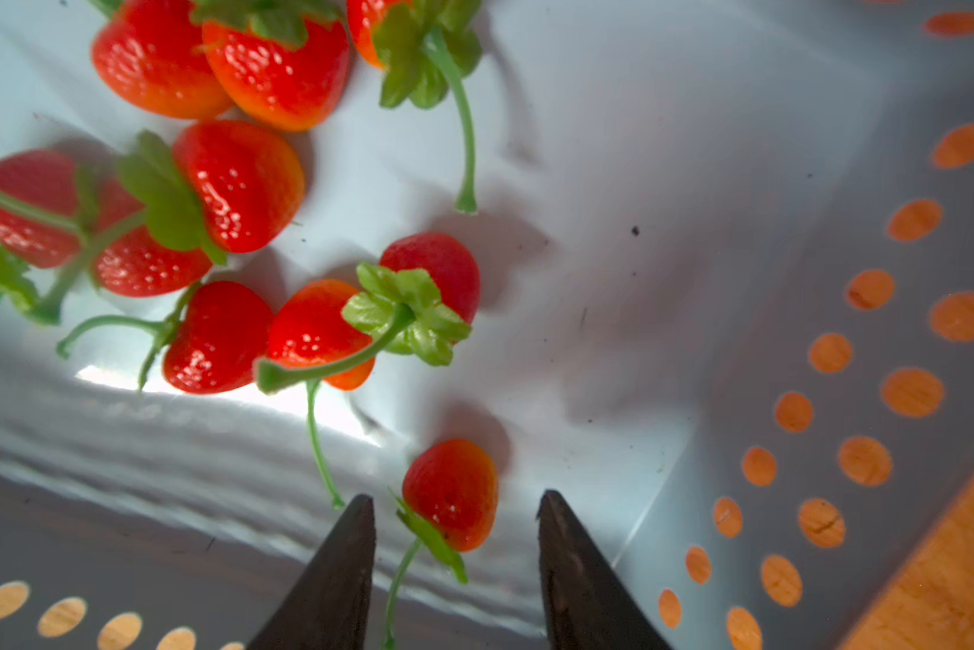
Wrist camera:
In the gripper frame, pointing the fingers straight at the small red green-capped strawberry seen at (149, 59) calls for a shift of 6.3cm to the left and 9.2cm up.
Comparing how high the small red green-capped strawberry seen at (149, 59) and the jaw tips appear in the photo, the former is higher.
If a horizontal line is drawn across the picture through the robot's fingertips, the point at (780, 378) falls above it.
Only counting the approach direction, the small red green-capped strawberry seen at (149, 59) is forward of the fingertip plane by 2.6cm.
